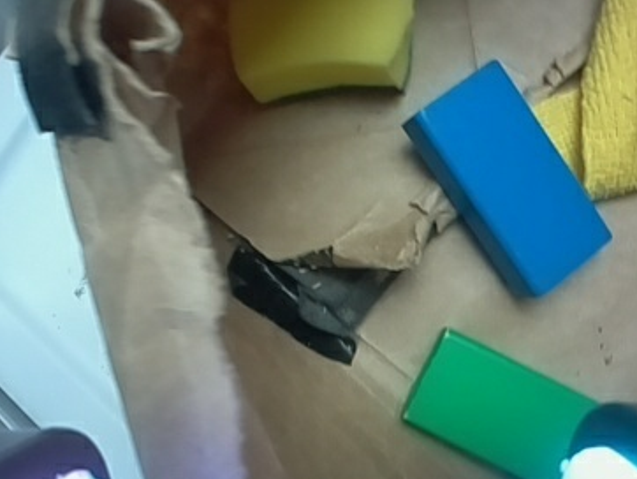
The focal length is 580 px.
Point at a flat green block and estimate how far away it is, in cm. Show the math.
Pixel: (497, 412)
Opposite edges: (473, 459), (521, 363)
Apparent span = √((521 − 473)² + (459 − 363)²) = 107 px
Real span ≈ 3.0 cm
Distance from the camera = focal length × real span ÷ apparent span = 580 × 3.0 ÷ 107 = 16.3 cm
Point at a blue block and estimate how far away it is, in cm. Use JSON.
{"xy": [507, 176], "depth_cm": 15.5}
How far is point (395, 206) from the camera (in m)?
0.17
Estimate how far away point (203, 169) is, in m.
0.19
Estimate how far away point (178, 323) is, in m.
0.07
